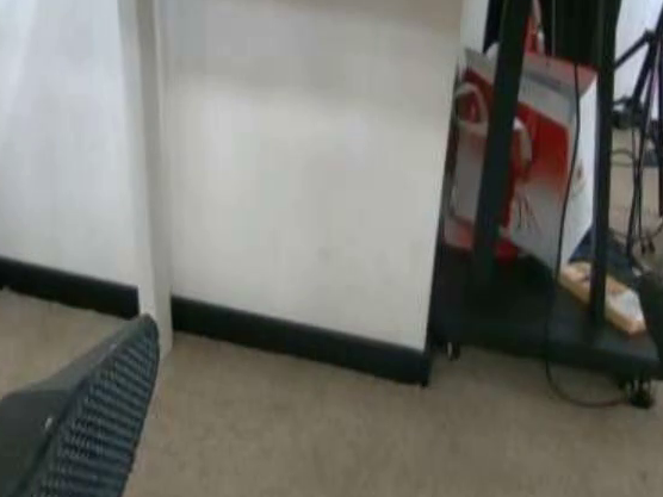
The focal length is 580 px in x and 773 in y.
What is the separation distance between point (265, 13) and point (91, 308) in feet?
1.62

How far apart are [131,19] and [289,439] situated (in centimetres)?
46.4

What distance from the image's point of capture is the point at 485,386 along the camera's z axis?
0.94 metres

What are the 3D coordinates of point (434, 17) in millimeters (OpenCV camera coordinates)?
(140, -230, 775)

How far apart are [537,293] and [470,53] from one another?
346 mm

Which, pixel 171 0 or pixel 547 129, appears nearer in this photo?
pixel 171 0

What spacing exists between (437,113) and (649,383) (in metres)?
0.51

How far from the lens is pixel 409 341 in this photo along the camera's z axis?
91.8 cm

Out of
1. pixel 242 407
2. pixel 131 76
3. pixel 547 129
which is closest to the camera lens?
pixel 131 76

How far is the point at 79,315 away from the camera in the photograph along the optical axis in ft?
3.28

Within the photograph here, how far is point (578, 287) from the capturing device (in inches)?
41.38

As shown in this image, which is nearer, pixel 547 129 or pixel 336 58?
pixel 336 58

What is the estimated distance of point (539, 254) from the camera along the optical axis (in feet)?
3.53

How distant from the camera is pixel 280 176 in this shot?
87.9cm

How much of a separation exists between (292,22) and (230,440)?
0.44 metres

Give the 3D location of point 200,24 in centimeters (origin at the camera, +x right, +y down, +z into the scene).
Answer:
(-18.3, -23.8, 83.6)

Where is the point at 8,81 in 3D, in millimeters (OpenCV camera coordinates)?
(-503, -195, 924)

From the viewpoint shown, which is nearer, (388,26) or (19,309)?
(388,26)

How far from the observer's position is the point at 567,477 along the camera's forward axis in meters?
0.80

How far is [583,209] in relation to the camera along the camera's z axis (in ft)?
3.21

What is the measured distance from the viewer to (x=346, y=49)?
31.83 inches

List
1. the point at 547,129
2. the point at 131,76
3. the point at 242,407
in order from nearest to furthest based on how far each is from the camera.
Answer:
the point at 131,76, the point at 242,407, the point at 547,129

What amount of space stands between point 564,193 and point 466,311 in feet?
0.73
